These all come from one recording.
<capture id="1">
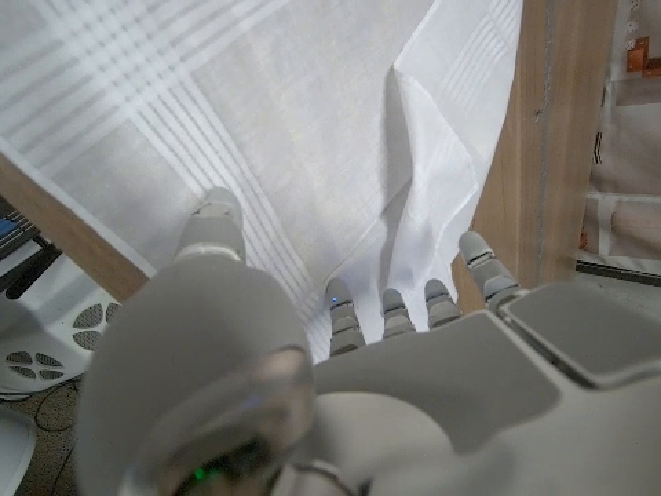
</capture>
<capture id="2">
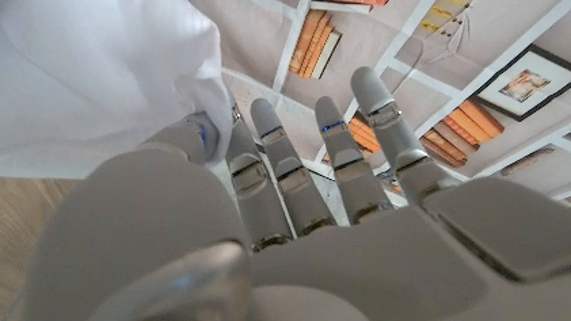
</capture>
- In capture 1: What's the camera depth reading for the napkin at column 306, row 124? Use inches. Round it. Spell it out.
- Seven inches
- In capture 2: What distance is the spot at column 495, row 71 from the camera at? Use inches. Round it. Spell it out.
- Nineteen inches
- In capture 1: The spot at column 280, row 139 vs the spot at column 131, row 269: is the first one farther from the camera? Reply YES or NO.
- YES
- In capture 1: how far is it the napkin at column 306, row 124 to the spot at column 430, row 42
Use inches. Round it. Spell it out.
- Five inches
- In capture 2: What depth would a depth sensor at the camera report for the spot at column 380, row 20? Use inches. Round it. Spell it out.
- Eighteen inches
